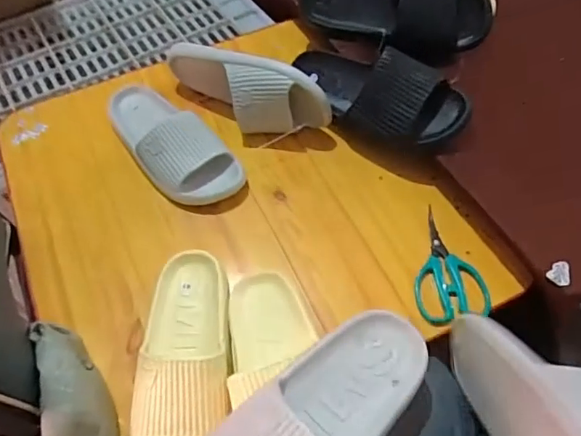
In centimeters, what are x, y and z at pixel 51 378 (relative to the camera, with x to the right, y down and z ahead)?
(-24.2, 16.3, 53.2)

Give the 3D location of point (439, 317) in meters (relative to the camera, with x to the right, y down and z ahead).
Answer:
(0.173, 0.115, 0.608)

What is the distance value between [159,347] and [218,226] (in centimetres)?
18.6

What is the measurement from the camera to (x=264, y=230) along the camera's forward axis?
2.273 ft

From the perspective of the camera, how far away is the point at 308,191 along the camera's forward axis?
0.718 m

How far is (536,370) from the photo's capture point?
43.8cm

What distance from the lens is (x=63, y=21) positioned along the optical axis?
1.047 m

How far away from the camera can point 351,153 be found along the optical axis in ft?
2.478

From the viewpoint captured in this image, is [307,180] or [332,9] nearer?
[307,180]

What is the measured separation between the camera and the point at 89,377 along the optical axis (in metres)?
0.579

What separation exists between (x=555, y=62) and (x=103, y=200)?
70.6 centimetres

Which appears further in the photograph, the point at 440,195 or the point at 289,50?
the point at 289,50

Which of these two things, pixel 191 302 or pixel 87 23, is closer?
pixel 191 302

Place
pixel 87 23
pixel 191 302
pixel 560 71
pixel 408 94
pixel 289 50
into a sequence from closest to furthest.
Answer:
1. pixel 191 302
2. pixel 408 94
3. pixel 560 71
4. pixel 289 50
5. pixel 87 23

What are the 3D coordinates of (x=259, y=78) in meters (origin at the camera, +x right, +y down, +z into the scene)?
(-0.042, -0.191, 0.714)

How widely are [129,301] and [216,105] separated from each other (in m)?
0.332

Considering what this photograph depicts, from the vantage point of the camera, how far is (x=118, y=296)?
2.136 feet

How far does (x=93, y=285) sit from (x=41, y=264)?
0.082 m

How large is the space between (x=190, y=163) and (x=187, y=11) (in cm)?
47.7

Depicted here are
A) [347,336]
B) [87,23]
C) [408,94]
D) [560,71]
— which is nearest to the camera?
[347,336]

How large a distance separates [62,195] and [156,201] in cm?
14.0

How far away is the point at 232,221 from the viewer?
702 mm

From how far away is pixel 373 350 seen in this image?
19.45 inches
